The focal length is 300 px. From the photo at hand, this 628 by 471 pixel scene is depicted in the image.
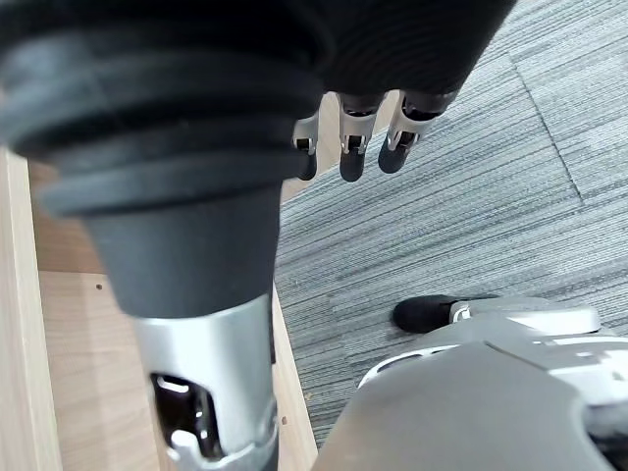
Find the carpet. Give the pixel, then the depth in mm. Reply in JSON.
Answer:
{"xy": [471, 196], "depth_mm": 541}

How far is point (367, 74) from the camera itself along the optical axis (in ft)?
0.255

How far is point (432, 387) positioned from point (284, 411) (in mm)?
547

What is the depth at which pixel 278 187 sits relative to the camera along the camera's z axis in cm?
6.4

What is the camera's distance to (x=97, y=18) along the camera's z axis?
0.135 feet

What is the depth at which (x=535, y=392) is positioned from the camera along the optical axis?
3.47 inches

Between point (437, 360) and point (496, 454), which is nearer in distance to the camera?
point (496, 454)

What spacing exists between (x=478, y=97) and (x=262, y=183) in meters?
0.660

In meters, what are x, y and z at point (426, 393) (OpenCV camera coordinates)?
(0.039, 0.047, 0.095)

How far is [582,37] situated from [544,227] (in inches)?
13.65

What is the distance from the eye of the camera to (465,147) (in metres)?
0.554

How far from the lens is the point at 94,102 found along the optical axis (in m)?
0.044

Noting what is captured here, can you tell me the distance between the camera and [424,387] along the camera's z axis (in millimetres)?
99

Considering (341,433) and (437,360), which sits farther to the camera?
(437,360)

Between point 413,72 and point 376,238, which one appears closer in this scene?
point 413,72

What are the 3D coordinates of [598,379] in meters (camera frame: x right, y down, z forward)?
(0.099, 0.044, 0.096)

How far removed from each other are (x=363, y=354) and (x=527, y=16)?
2.346 feet

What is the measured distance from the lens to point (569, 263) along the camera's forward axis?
474 mm
